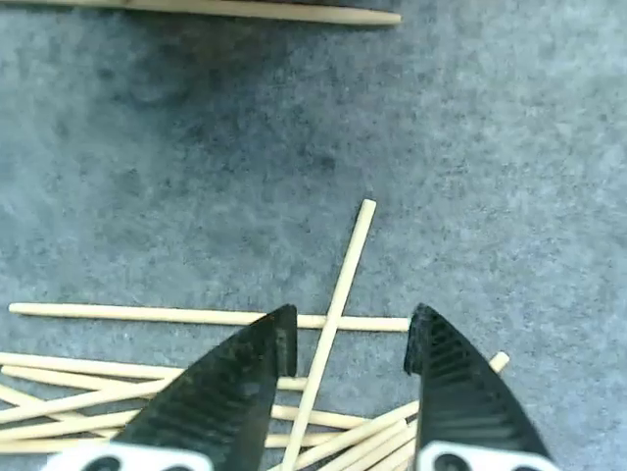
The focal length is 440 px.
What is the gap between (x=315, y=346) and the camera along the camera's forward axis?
197mm

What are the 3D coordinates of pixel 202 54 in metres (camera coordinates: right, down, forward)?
(-0.050, -0.074, 0.181)

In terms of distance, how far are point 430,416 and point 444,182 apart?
0.378ft

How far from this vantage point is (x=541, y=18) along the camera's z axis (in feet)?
0.561

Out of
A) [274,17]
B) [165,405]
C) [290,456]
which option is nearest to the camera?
[165,405]

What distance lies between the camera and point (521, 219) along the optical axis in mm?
182

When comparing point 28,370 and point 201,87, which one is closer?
point 201,87

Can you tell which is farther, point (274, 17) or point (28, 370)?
point (28, 370)

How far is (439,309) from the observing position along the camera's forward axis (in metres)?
0.190

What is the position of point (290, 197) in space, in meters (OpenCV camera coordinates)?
(-0.015, -0.016, 0.186)

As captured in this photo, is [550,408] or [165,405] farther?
[550,408]

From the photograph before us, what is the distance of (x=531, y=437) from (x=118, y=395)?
0.594 ft

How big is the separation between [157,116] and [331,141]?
0.074 m

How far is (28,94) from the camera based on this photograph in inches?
7.45

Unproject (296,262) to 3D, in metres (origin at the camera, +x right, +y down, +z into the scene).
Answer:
(-0.012, 0.011, 0.191)

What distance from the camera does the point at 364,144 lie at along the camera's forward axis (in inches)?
7.12

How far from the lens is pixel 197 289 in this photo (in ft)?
0.647

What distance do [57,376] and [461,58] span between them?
226 millimetres

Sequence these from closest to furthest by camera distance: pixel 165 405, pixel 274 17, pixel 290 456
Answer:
1. pixel 165 405
2. pixel 274 17
3. pixel 290 456

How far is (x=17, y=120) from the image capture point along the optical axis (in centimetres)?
19.1

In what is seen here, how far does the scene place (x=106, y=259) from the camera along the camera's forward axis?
7.81 inches

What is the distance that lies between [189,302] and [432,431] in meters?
0.142

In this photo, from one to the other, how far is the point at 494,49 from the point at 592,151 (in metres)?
0.056
